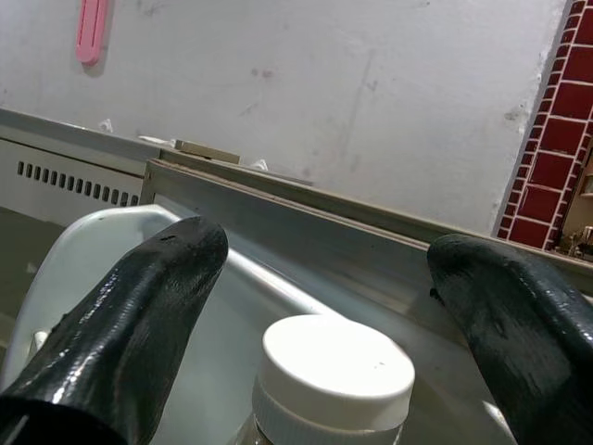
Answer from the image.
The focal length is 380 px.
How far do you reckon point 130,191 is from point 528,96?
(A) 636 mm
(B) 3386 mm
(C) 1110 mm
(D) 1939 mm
A
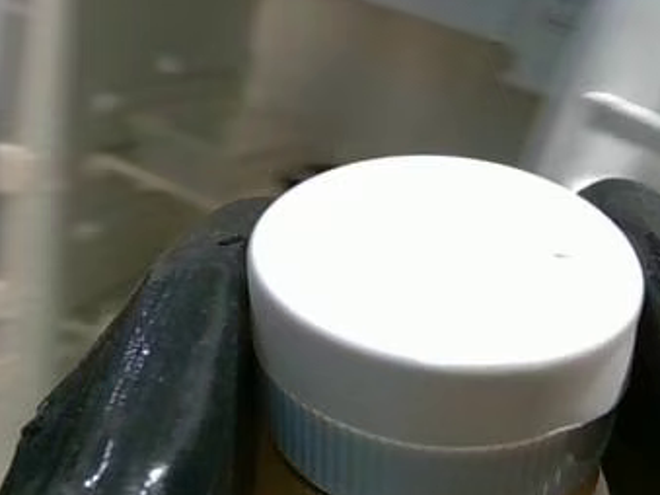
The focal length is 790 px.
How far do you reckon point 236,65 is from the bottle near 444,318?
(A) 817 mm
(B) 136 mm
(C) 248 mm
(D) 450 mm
A
